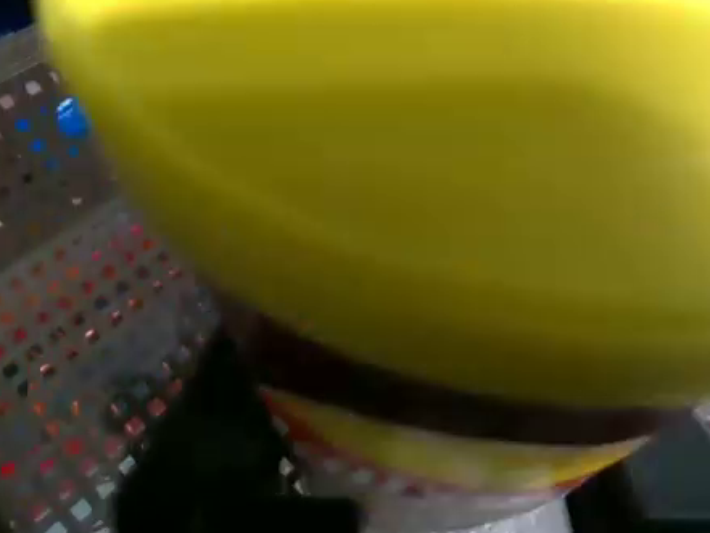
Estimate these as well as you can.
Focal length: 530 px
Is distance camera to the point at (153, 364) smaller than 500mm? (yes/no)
Yes.
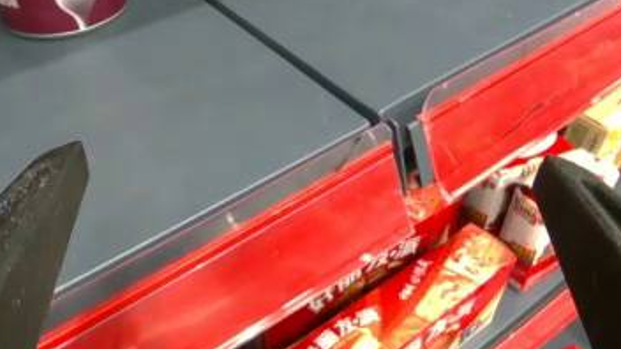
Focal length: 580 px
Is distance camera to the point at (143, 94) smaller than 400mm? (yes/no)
Yes.
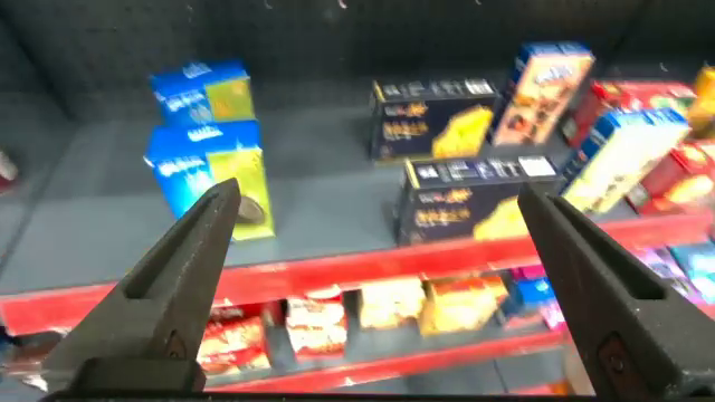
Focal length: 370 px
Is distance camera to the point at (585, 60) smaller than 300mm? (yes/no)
No.
